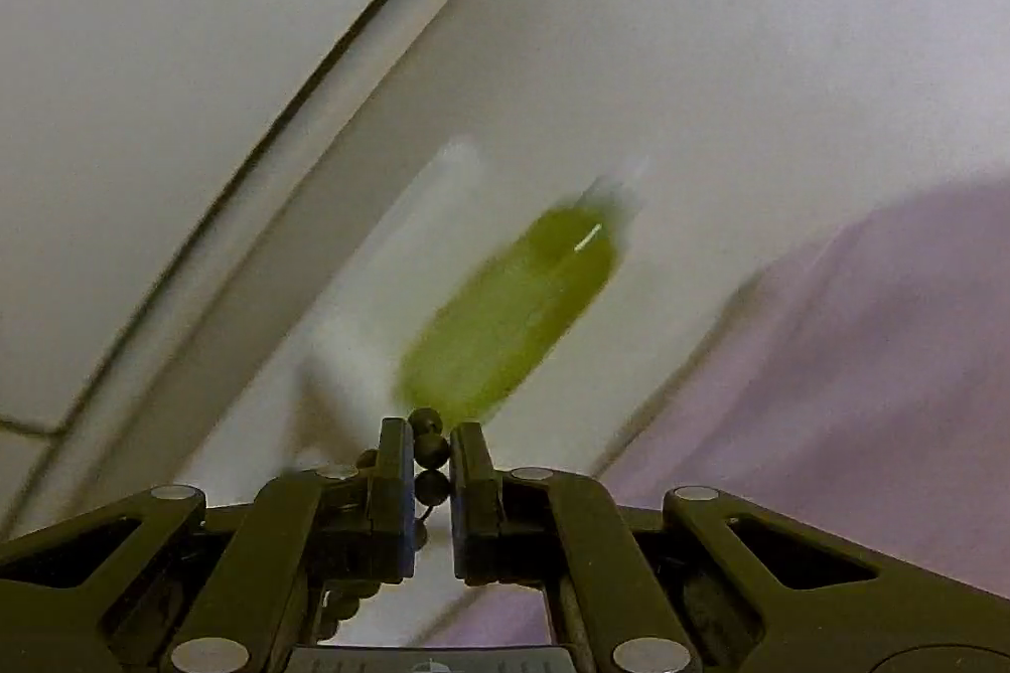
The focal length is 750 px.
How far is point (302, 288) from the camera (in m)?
0.53
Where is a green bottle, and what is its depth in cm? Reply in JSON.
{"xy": [483, 342], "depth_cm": 38.3}
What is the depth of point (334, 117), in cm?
52.1
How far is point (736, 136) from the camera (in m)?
0.40
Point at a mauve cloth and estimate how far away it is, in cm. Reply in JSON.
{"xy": [987, 382], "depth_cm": 27.1}
